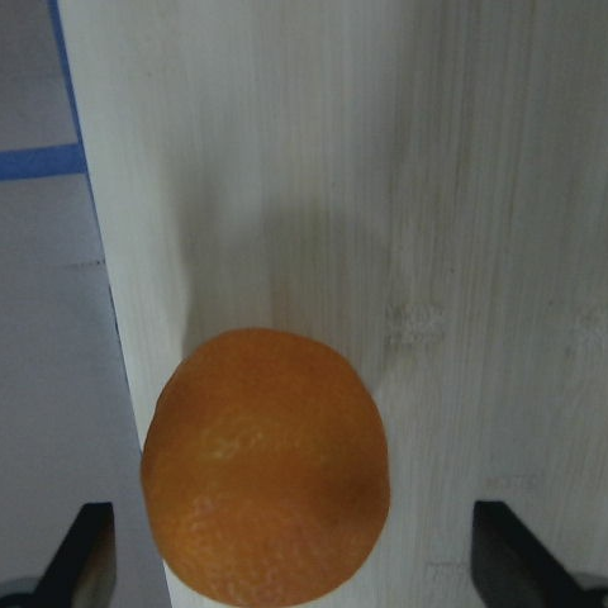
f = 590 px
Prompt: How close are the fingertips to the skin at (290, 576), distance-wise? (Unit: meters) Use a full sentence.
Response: The skin at (290, 576) sits 0.016 m from the gripper's fingertips.

